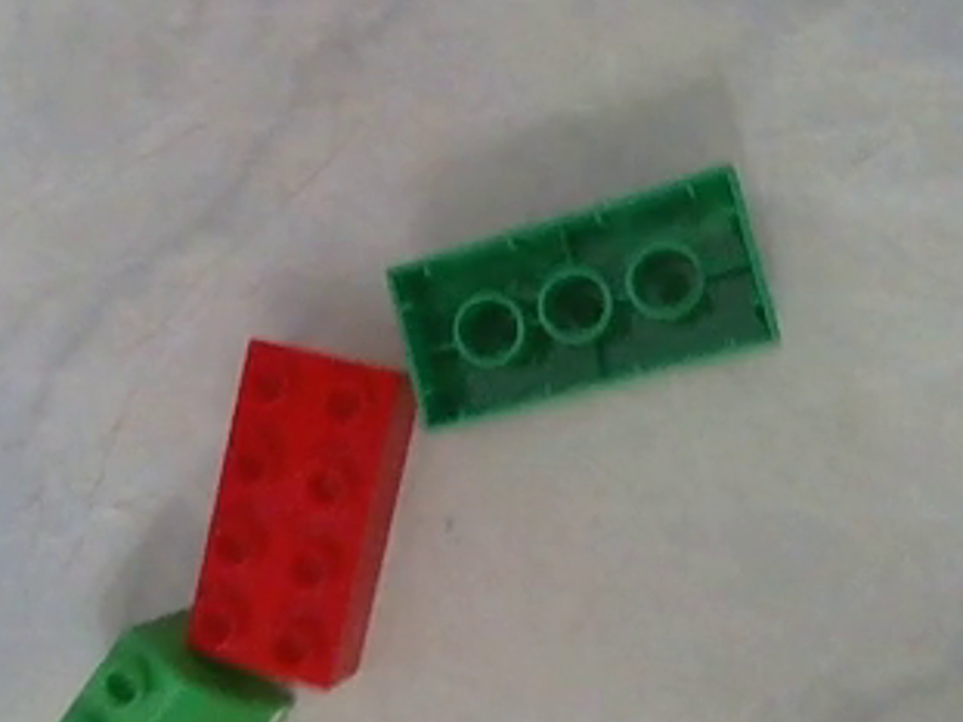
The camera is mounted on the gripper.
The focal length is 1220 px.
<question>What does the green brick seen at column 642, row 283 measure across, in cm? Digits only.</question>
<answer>3</answer>
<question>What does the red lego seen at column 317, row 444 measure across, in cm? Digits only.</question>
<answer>3</answer>
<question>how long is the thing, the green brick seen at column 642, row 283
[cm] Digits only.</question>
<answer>6</answer>
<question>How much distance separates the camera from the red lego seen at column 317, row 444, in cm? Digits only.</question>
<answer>23</answer>
